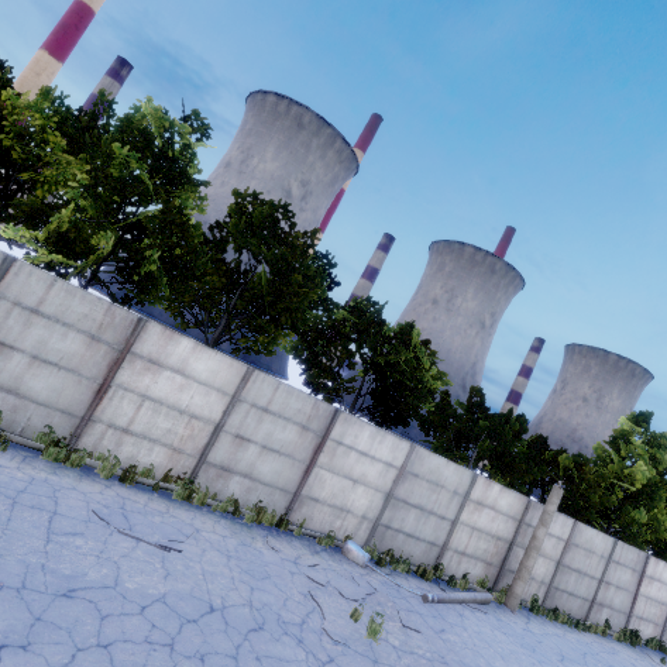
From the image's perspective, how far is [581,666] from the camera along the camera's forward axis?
536 inches

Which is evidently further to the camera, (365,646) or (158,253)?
(158,253)

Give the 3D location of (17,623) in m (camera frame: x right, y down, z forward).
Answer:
(-3.96, 3.67, 6.24)

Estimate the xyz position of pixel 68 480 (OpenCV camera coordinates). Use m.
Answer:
(-5.68, 3.17, 10.51)

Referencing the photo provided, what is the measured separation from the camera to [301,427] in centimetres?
1378

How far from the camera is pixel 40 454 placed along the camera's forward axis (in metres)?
11.1

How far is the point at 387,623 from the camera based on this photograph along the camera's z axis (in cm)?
1062

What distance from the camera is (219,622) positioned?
8.01 meters

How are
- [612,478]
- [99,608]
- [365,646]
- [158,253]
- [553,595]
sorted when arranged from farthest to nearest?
[612,478]
[553,595]
[158,253]
[365,646]
[99,608]

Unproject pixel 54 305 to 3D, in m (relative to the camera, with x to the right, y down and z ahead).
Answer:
(-6.51, -0.69, 11.37)

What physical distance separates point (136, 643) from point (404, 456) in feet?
31.9

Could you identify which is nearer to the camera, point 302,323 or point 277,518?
point 277,518

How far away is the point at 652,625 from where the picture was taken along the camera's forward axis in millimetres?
20354

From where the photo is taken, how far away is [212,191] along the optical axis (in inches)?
3142

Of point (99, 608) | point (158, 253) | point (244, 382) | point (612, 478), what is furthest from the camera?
point (612, 478)

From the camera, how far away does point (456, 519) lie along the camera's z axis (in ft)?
52.2

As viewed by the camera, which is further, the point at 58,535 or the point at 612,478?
the point at 612,478

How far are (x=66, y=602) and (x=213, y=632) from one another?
2.24 metres

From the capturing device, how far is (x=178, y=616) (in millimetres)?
7694

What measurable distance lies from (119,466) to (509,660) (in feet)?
36.7

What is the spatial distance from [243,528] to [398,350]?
9.53 metres

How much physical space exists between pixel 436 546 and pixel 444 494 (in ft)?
6.11

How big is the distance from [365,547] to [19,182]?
15.7 meters
